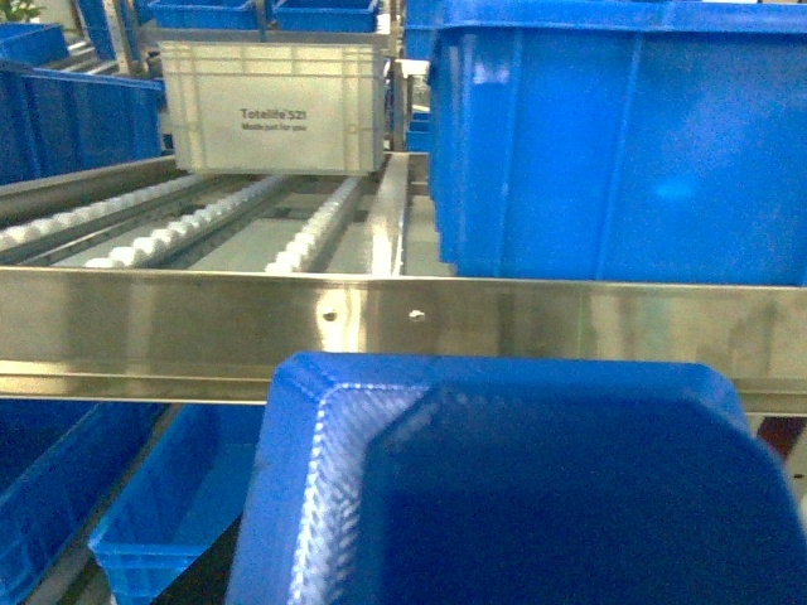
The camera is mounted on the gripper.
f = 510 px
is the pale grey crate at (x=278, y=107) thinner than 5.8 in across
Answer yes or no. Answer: No
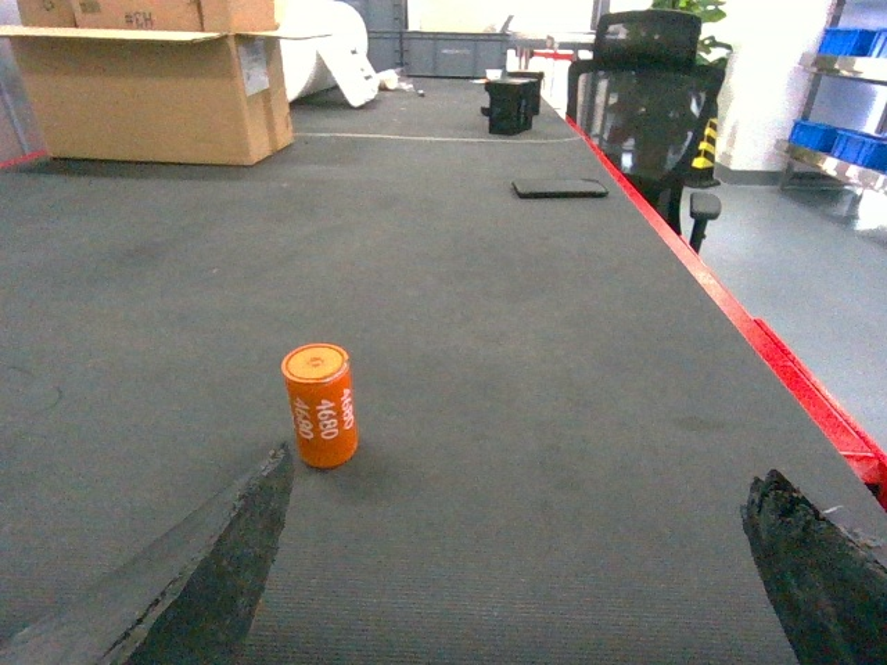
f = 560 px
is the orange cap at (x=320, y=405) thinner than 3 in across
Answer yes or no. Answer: Yes
